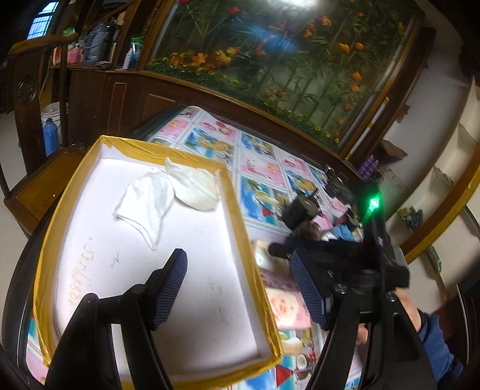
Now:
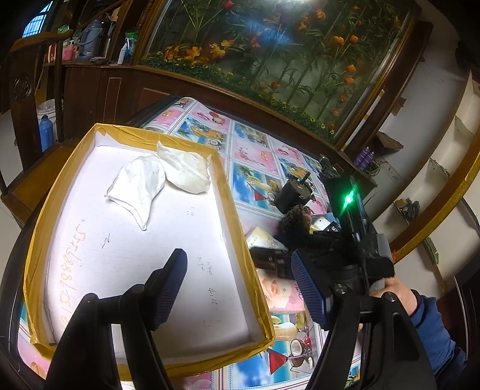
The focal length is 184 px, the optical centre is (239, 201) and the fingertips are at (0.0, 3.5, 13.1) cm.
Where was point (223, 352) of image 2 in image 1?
[234, 368]
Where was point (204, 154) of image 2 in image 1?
[212, 169]
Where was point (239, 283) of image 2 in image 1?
[249, 302]
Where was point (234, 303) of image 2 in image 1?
[244, 322]
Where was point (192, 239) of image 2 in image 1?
[201, 257]
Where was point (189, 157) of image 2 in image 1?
[198, 174]
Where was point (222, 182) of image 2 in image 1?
[231, 199]
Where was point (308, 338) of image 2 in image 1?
[313, 352]
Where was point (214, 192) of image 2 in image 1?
[224, 209]
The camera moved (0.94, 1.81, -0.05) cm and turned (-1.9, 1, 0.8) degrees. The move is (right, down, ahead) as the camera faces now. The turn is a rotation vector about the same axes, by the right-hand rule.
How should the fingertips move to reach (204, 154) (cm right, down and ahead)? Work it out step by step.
In image 1: (212, 169)
Lens distortion: small
Without the rotation = (212, 169) rotated by (1.9, -1, -0.8) degrees = (208, 163)
Parallax in y = 163 - 154 = 9 px, too small to triangulate
Depth ≈ 32.6 cm
Right of the camera ≈ -6.6 cm
Down from the camera ≈ -8.6 cm
From the fingertips = (right, down, depth) - fingertips = (-6.6, -8.6, 32.6) - (0.0, 3.5, 13.1) = (-6.6, -12.1, 19.5) cm
Is that point where the fingertips would close? no
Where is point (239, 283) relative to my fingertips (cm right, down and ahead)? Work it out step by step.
In image 1: (249, 302)
Lens distortion: too large to triangulate
Depth ≈ 20.3 cm
Right of the camera ≈ 0.0 cm
Down from the camera ≈ 9.7 cm
From the fingertips = (right, down, depth) - fingertips = (0.0, 9.7, 20.3) - (0.0, 3.5, 13.1) = (0.0, 6.2, 7.2) cm
Is that point where the fingertips would close? no
